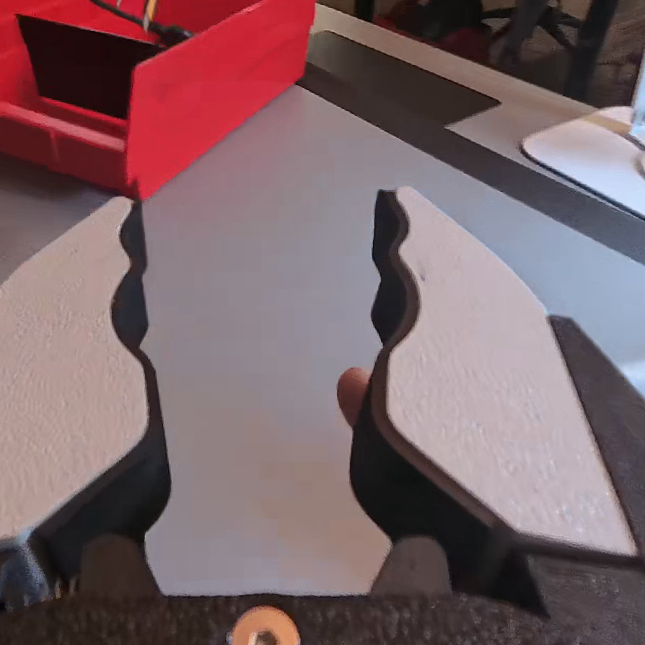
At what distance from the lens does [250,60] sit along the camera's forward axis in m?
0.44

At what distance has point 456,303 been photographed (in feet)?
0.32

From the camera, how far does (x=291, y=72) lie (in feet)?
1.73

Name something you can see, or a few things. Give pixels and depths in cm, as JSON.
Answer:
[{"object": "dark strip", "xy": [397, 70], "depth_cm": 59.2}, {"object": "red bin", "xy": [210, 70], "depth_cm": 38.9}]

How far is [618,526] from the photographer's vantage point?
0.07m

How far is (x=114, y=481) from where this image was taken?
6.9 centimetres

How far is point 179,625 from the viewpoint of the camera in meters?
0.05
